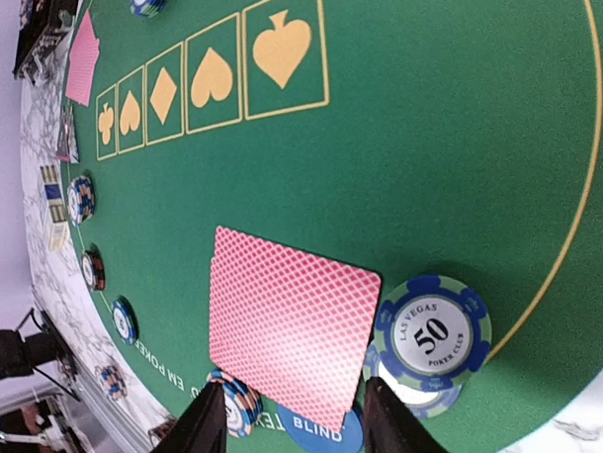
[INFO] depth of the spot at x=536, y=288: 8.7 cm
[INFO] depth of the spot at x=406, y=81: 10.2 cm
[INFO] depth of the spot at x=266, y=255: 14.9 cm
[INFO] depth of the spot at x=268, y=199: 14.4 cm
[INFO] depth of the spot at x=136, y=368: 26.7 cm
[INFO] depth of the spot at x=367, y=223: 11.9 cm
